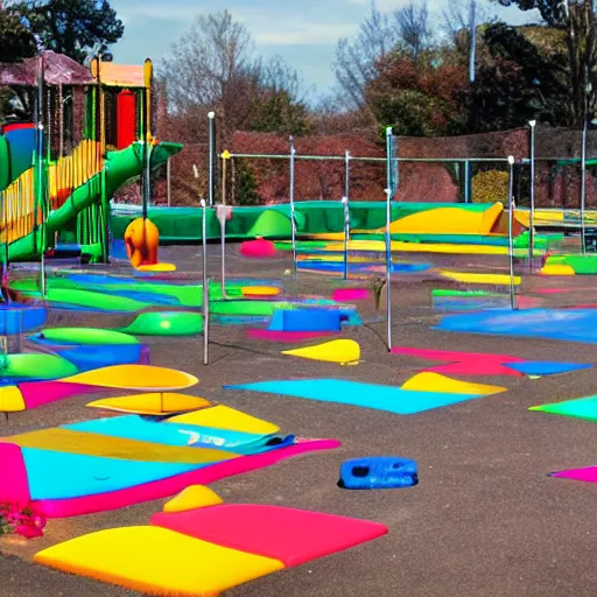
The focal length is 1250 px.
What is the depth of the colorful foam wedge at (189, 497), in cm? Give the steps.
Edge pixels: (162, 511), (223, 500)
True span ≈ 27.0 cm
Span in the image = sqrt((223 - 162)^2 + (511 - 500)^2) = 62 px
Distance from the camera = focal length * true span / span in the image = 1250 * 27.0 / 62 = 544.4 cm
